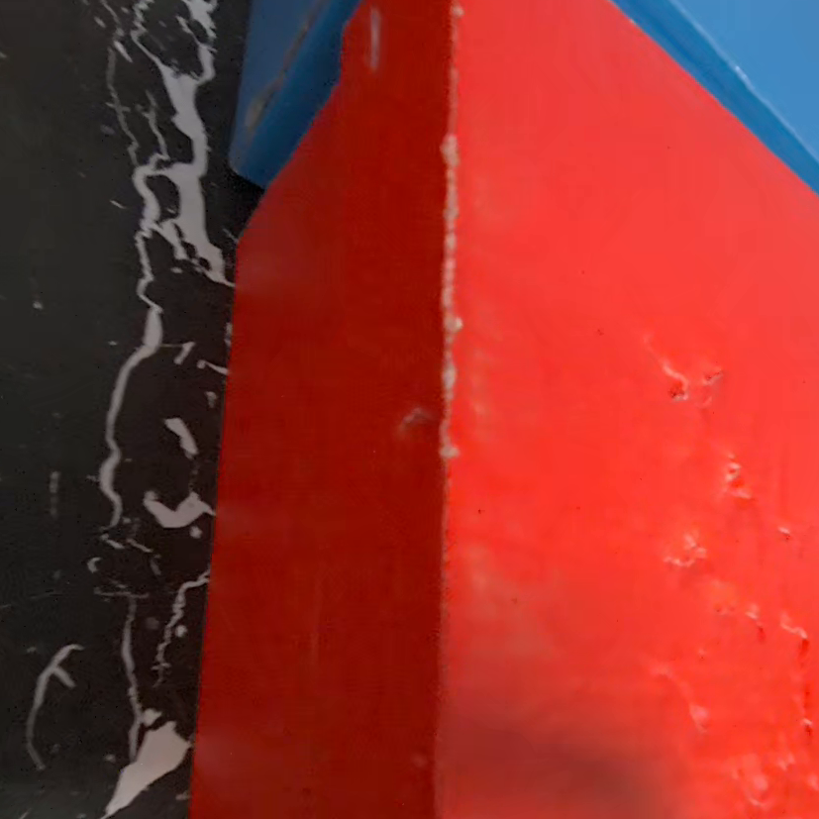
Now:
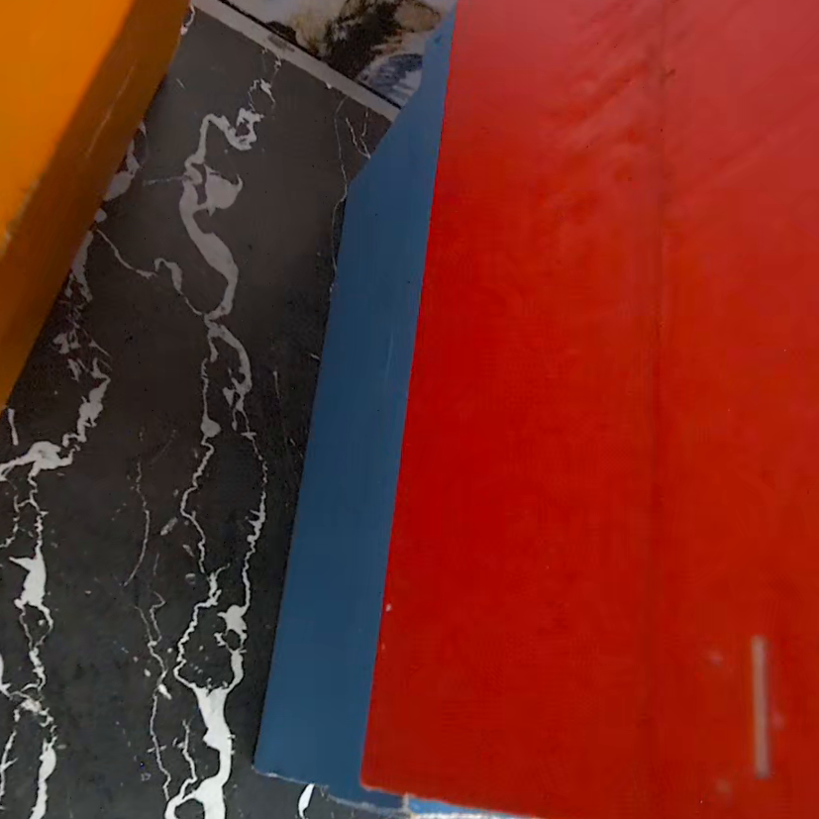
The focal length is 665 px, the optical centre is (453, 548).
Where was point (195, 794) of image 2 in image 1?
[167, 173]
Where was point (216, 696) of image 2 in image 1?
[183, 83]
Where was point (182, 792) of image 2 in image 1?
[152, 164]
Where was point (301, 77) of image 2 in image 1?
out of view
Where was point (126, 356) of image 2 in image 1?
out of view
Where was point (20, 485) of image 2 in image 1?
out of view
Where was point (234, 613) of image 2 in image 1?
[197, 6]
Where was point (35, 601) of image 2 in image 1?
out of view
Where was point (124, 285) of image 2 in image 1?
out of view
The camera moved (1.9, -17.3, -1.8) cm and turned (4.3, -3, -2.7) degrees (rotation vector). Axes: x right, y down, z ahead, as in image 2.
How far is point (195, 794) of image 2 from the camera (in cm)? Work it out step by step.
Match in image 1: (167, 173)
Lens distortion: small, but non-square pixels can throw off triangulation
Depth by eye ≈ 22.8 cm
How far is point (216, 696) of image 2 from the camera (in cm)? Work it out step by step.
Match in image 1: (183, 83)
Lens distortion: small, but non-square pixels can throw off triangulation
Depth by eye ≈ 23.8 cm
